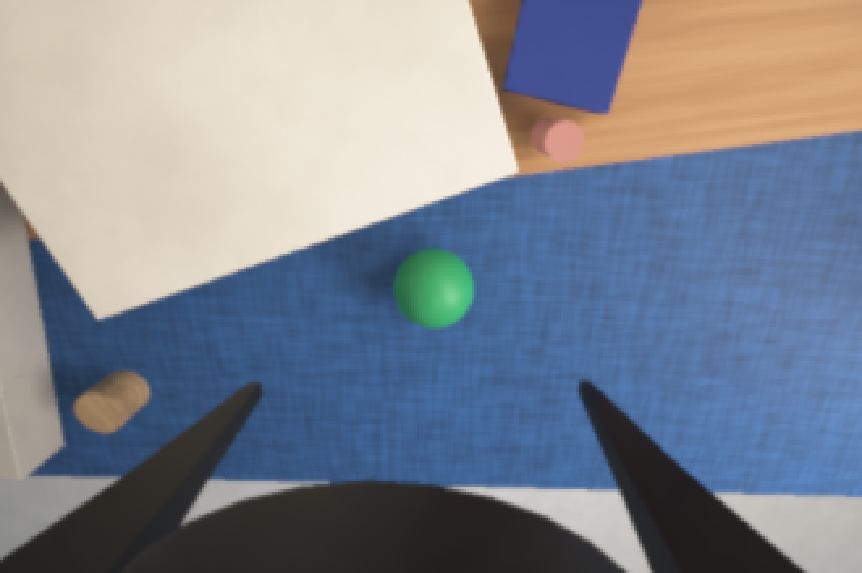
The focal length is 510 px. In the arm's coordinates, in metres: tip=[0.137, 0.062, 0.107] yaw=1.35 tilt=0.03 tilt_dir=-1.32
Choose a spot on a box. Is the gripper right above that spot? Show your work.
Box: pixel (176, 30)
Where the gripper would land: (438, 286)
Error right in the picture ≈ -0.084 m
Error up in the picture ≈ 0.104 m
Picture right, in the arm's axes = (cos(yaw), sin(yaw)) = (cos(1.35), sin(1.35)) = (0.219, 0.976)
Picture up, in the arm's axes = (-sin(yaw), cos(yaw)) = (-0.976, 0.219)
Move = error right × picture right + error up × picture up = -0.084 × (0.219, 0.976) + 0.104 × (-0.976, 0.219) = (-0.120, -0.059) m
New position = tip + move = (0.137, 0.062) + (-0.120, -0.059) = (0.017, 0.003) m
Distance to move = √((-0.120)² + (-0.059)²) = 0.134 m
Lined up (within 0.02 m)? 0.134 ≥ 0.02, so no
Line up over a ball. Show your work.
Ball: pixel (433, 289)
Where the gripper would land: (438, 286)
Error right in the picture ≈ -0.002 m
Error up in the picture ≈ -0.001 m
Picture right, in the arm's axes = (cos(yaw), sin(yaw)) = (cos(1.35), sin(1.35)) = (0.219, 0.976)
Picture up, in the arm's axes = (-sin(yaw), cos(yaw)) = (-0.976, 0.219)
Move = error right × picture right + error up × picture up = -0.002 × (0.219, 0.976) + (-0.001) × (-0.976, 0.219) = (0.001, -0.002) m
New position = tip + move = (0.137, 0.062) + (0.001, -0.002) = (0.138, 0.060) m
Distance to move = √(0.001² + (-0.002)²) = 0.002 m
Lined up before the move (within 0.02 m)? 0.002 < 0.02, so yes
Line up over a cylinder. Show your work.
Cylinder: pixel (556, 139)
Where the gripper would land: (438, 286)
Error right in the picture ≈ 0.052 m
Error up in the picture ≈ 0.071 m
Picture right, in the arm's axes = (cos(yaw), sin(yaw)) = (cos(1.35), sin(1.35)) = (0.219, 0.976)
Picture up, in the arm's axes = (-sin(yaw), cos(yaw)) = (-0.976, 0.219)
Move = error right × picture right + error up × picture up = 0.052 × (0.219, 0.976) + 0.071 × (-0.976, 0.219) = (-0.058, 0.066) m
New position = tip + move = (0.137, 0.062) + (-0.058, 0.066) = (0.079, 0.128) m
Distance to move = √((-0.058)² + 0.066²) = 0.088 m
Lined up before the move (within 0.02 m)? 0.088 ≥ 0.02, so no
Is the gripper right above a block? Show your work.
Block: pixel (577, 9)
Where the gripper would land: (438, 286)
Error right in the picture ≈ 0.062 m
Error up in the picture ≈ 0.122 m
Picture right, in the arm's axes = (cos(yaw), sin(yaw)) = (cos(1.35), sin(1.35)) = (0.219, 0.976)
Picture up, in the arm's axes = (-sin(yaw), cos(yaw)) = (-0.976, 0.219)
Move = error right × picture right + error up × picture up = 0.062 × (0.219, 0.976) + 0.122 × (-0.976, 0.219) = (-0.105, 0.087) m
New position = tip + move = (0.137, 0.062) + (-0.105, 0.087) = (0.032, 0.149) m
Distance to move = √((-0.105)² + 0.087²) = 0.136 m
Lined up (within 0.02 m)? 0.136 ≥ 0.02, so no
